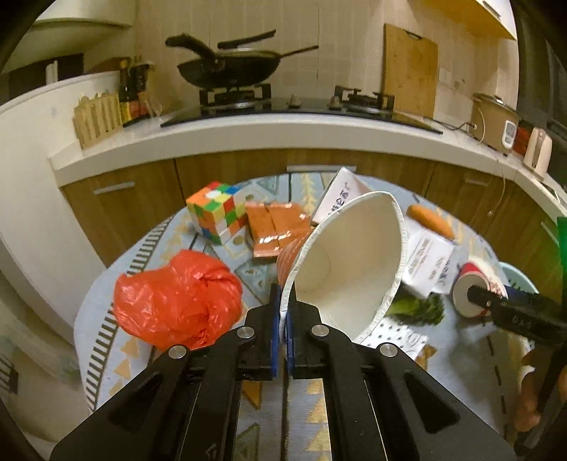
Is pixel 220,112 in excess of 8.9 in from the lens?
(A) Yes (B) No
(A) Yes

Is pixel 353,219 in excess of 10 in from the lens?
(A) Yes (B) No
(B) No

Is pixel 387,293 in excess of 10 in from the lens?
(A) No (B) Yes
(A) No

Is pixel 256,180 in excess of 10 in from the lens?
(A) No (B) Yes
(B) Yes

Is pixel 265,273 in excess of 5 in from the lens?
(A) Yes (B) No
(A) Yes

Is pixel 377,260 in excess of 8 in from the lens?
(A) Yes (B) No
(B) No

